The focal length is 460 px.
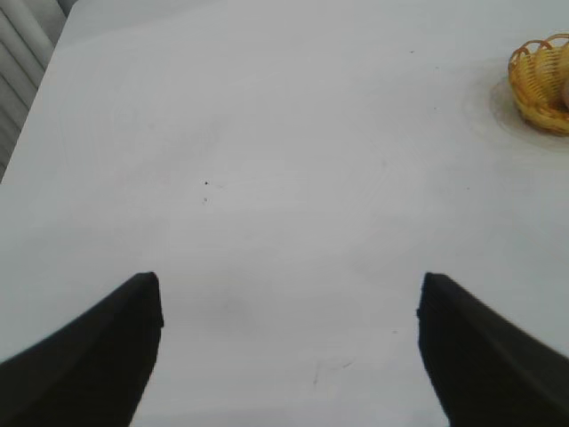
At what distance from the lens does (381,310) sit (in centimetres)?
36.1

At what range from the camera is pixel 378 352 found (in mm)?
344

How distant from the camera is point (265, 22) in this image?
0.606m

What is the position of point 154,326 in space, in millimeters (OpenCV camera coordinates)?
(-34, 31, 115)

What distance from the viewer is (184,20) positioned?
0.633 m

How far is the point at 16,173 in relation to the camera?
48.9cm

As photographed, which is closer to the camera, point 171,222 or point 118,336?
point 118,336

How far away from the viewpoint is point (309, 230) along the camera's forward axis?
0.406 meters

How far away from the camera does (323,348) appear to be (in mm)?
349

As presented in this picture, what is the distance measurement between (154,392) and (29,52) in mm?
604

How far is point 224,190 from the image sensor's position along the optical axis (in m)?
0.440

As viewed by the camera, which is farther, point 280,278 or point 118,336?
point 280,278

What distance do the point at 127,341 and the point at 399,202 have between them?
13.58 inches

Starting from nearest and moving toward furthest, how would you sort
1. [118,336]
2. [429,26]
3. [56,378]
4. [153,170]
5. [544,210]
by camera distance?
[56,378]
[118,336]
[544,210]
[153,170]
[429,26]

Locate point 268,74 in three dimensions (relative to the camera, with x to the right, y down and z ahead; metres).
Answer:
(-0.026, -0.150, 0.539)

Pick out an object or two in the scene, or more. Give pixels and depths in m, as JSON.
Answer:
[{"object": "counter", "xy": [268, 178], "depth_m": 0.444}]

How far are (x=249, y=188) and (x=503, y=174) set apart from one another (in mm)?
236

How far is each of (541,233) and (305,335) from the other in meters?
0.216
